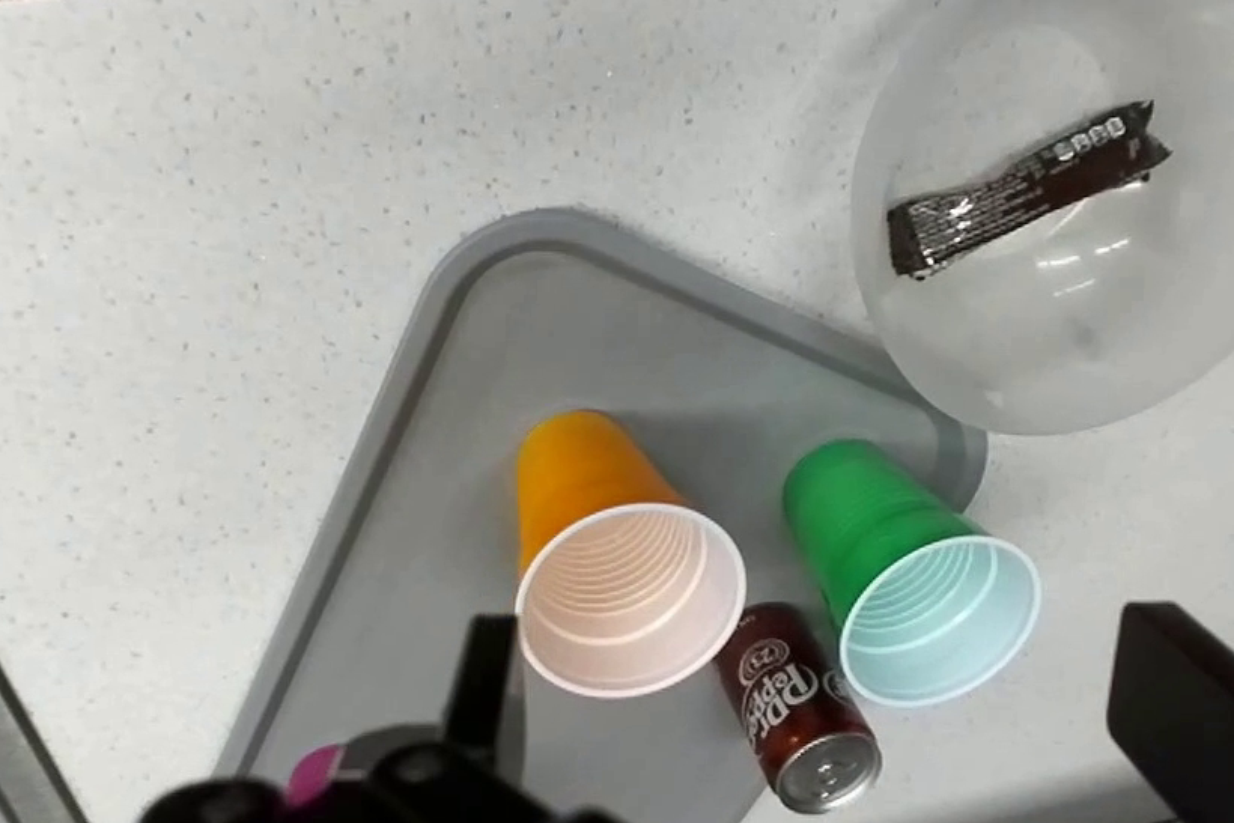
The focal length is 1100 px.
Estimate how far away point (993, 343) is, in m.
0.501
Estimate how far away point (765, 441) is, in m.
0.544
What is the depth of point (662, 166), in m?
0.462
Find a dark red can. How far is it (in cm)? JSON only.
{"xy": [805, 727], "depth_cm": 52.3}
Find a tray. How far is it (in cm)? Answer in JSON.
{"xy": [565, 321], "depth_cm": 48.8}
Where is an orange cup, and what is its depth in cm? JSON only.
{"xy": [632, 592], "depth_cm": 49.0}
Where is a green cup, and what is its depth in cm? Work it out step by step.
Pixel: (933, 589)
Edges: (784, 509), (1002, 666)
Span in pixels = sqrt((1002 - 784)**2 + (666 - 509)**2) = 269 px
True span ~ 12.7 cm
Depth = focal length * true span / span in pixels = 1100 * 12.7 / 269 = 51.9 cm
